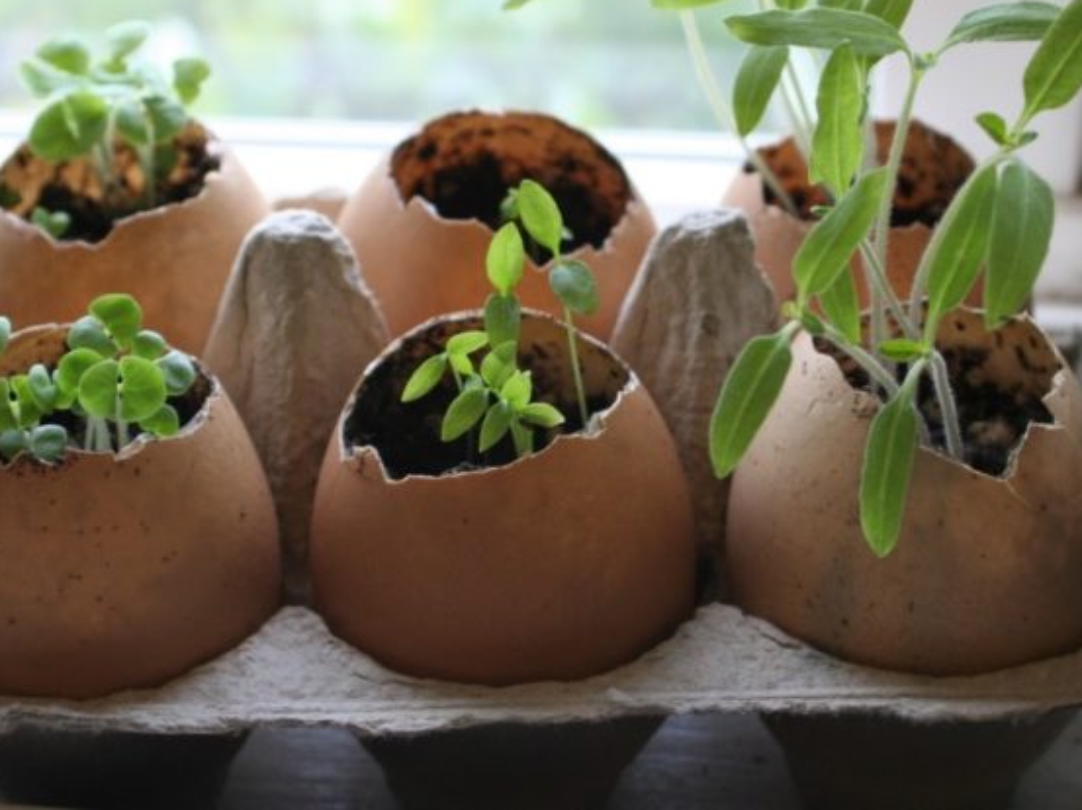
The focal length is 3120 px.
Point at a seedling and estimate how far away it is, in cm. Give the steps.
Location: (499, 337)
Endpoints: (476, 450), (550, 196)
Span in the image = √((550 - 476)² + (450 - 196)²) = 265 px
Actual span ≈ 3.1 cm
Depth = focal length × actual span / span in the image = 3120 × 3.1 / 265 = 36.5 cm
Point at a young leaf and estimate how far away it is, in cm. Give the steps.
Location: (889, 466)
Endpoints: (875, 552), (910, 368)
Span in the image = √((910 - 875)² + (552 - 368)²) = 187 px
Actual span ≈ 2.1 cm
Depth = focal length × actual span / span in the image = 3120 × 2.1 / 187 = 35.0 cm
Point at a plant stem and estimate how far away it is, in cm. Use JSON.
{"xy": [709, 77], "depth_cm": 40.4}
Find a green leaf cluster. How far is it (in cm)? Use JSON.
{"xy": [79, 382], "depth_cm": 36.1}
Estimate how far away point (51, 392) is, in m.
0.361
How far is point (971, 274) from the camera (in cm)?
34.2
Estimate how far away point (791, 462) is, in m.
0.370
